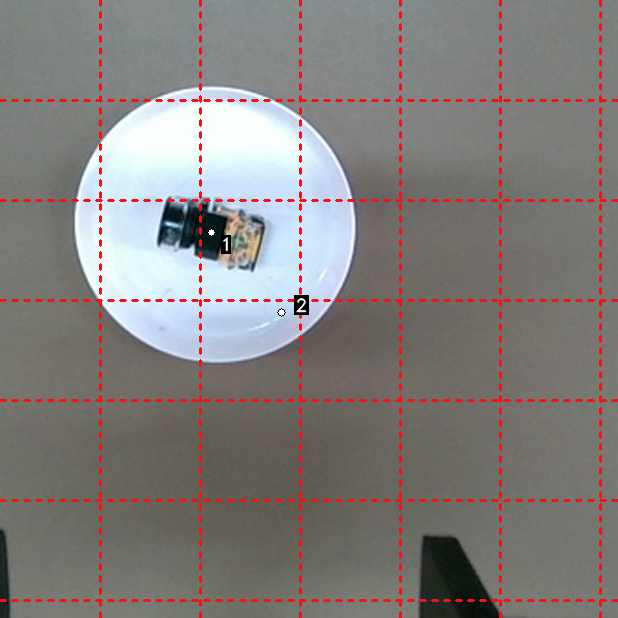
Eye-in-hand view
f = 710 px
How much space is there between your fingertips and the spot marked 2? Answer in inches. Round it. approximately 13 inches
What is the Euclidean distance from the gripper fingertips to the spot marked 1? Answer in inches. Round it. approximately 12 inches
